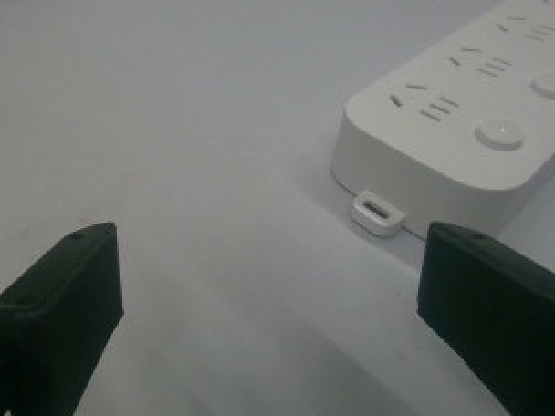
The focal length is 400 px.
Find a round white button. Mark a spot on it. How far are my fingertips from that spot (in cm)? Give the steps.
Where the fingertips would meet: pixel (257, 241), depth ≈ 11.2 cm
Round white button: pixel (499, 134), depth ≈ 13.5 cm
Ahead = object depth − fingertip depth = 13.5 − 11.2 = 2.3 cm
Right of the fingertips ≈ 8.5 cm
Down from the fingertips ≈ -3.5 cm
Total distance = √(ahead² + right² + down²) = √(2.3² + 8.5² + (-3.5)²) = 9.5 cm
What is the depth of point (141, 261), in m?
0.15
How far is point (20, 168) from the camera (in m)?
0.18
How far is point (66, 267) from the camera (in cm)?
7.4
